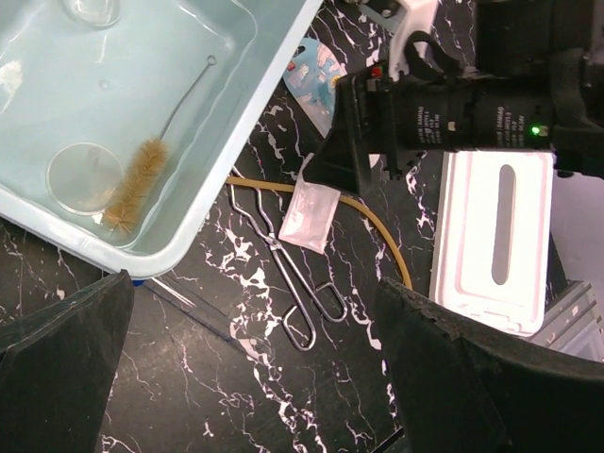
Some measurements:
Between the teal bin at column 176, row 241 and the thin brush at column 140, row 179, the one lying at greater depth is the thin brush.
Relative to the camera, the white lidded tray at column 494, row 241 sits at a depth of 0.58 metres.
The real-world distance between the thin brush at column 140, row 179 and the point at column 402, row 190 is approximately 0.32 metres.
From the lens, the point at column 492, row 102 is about 0.30 metres away.
